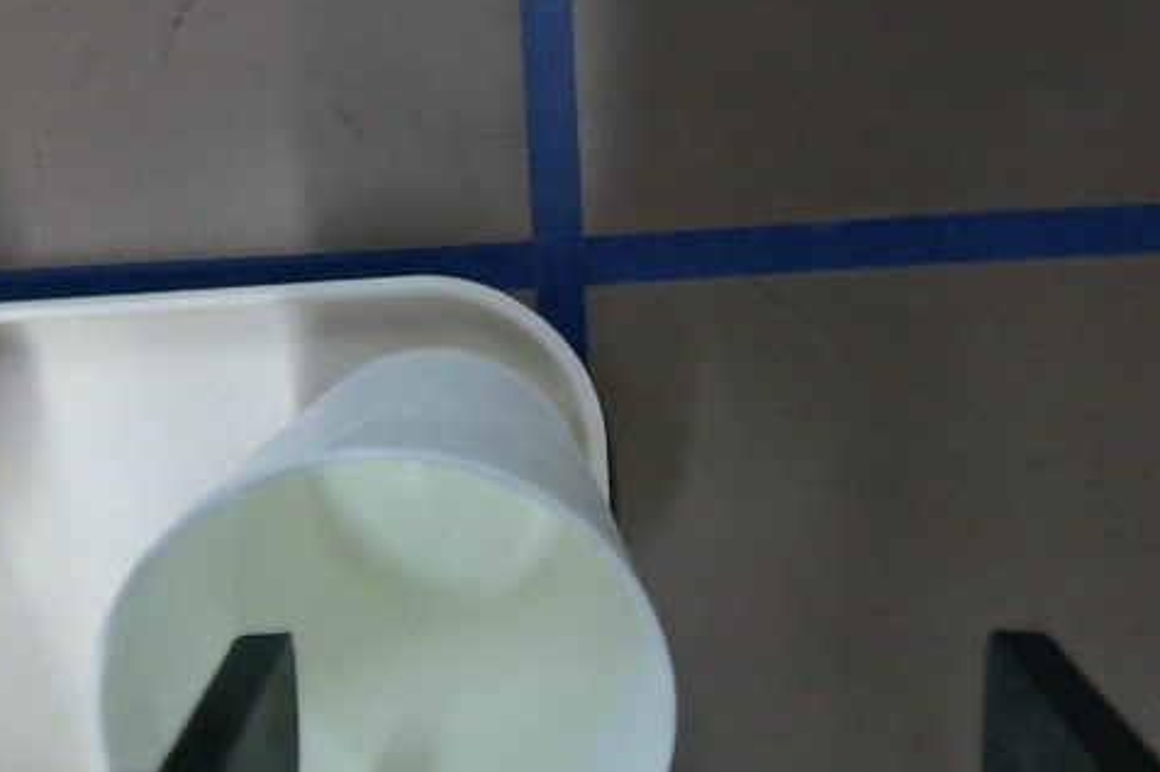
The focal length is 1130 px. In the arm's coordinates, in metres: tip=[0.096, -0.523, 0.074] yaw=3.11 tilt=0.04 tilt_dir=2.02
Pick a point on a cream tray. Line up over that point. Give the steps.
Cream tray: at (20, 390)
Where the gripper would land: (620, 476)
Offset right in the picture ≈ -0.120 m
Offset up in the picture ≈ 0.021 m
Picture right, in the arm's axes = (cos(yaw), sin(yaw)) = (cos(3.11), sin(3.11)) = (-1.000, 0.032)
Picture up, in the arm's axes = (-sin(yaw), cos(yaw)) = (-0.032, -1.000)
Move = offset right × picture right + offset up × picture up = -0.120 × (-1.000, 0.032) + 0.021 × (-0.032, -1.000) = (0.119, -0.025) m
Goal = tip + move = (0.096, -0.523) + (0.119, -0.025) = (0.215, -0.548) m
Distance to move = √(0.119² + (-0.025)²) = 0.122 m
Lined up to begin with (within 0.02 m)? 0.122 ≥ 0.02, so no
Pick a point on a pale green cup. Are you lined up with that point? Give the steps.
Pale green cup: at (413, 612)
Where the gripper would land: (620, 476)
Offset right in the picture ≈ -0.043 m
Offset up in the picture ≈ -0.027 m
Picture right, in the arm's axes = (cos(yaw), sin(yaw)) = (cos(3.11), sin(3.11)) = (-1.000, 0.032)
Picture up, in the arm's axes = (-sin(yaw), cos(yaw)) = (-0.032, -1.000)
Move = offset right × picture right + offset up × picture up = -0.043 × (-1.000, 0.032) + (-0.027) × (-0.032, -1.000) = (0.044, 0.026) m
Goal = tip + move = (0.096, -0.523) + (0.044, 0.026) = (0.140, -0.497) m
Distance to move = √(0.044² + 0.026²) = 0.051 m
Lined up (within 0.02 m)? 0.051 ≥ 0.02, so no
